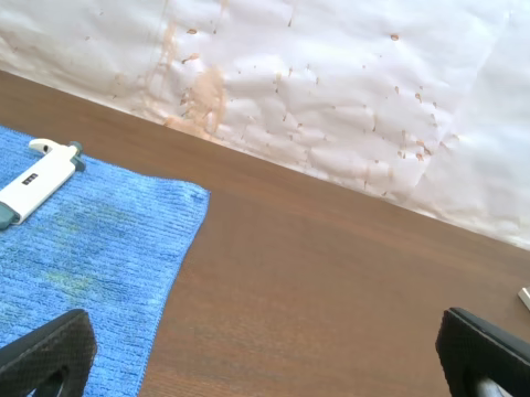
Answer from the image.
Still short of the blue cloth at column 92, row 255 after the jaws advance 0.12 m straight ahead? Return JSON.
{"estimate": true}
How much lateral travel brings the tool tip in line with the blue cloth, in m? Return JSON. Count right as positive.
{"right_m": -0.160}
